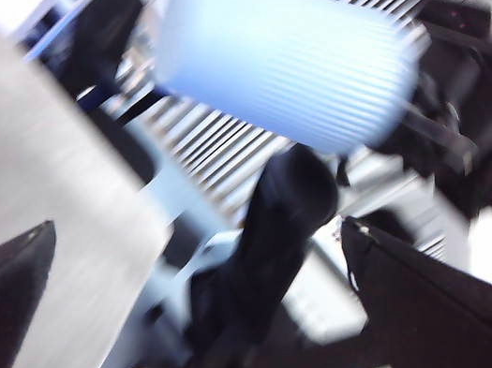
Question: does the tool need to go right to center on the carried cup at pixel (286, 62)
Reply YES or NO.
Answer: YES

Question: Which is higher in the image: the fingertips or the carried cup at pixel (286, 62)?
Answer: the carried cup at pixel (286, 62)

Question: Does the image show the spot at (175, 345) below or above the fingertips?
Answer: below

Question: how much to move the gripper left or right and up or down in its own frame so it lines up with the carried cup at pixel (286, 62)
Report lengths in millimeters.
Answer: 42 millimeters to the right, 38 millimeters up

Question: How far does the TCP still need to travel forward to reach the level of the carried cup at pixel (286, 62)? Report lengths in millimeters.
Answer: 92 millimeters

